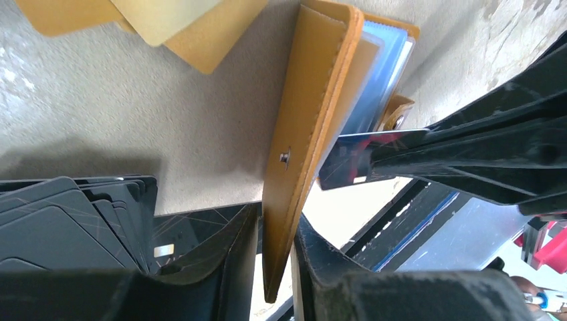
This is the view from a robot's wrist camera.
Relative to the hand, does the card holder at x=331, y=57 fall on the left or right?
right
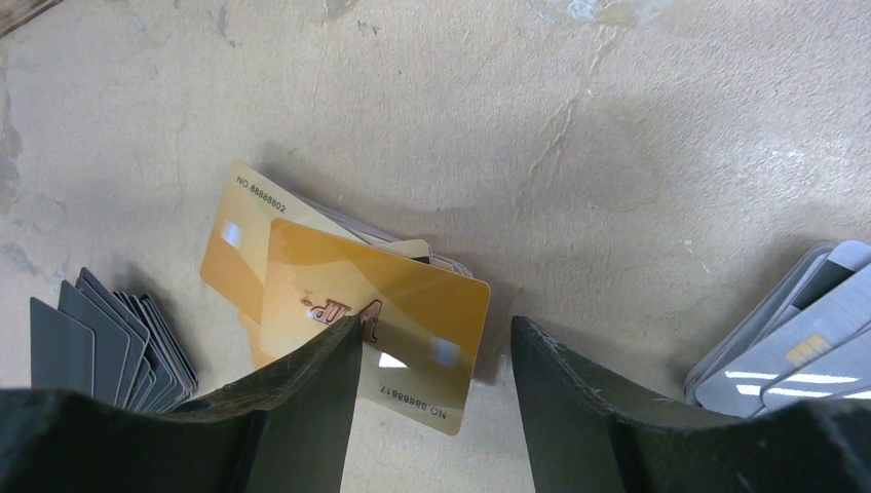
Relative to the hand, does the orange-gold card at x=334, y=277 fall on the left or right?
left
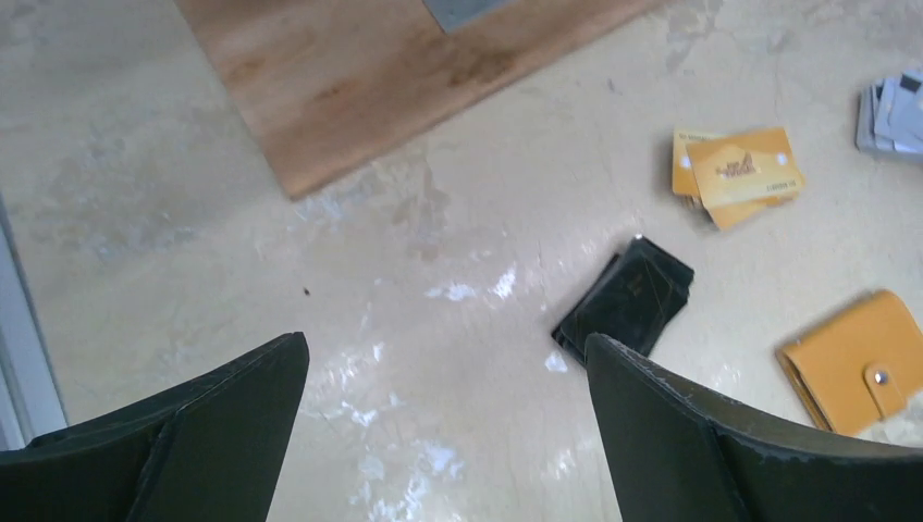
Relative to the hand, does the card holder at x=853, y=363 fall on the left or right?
right
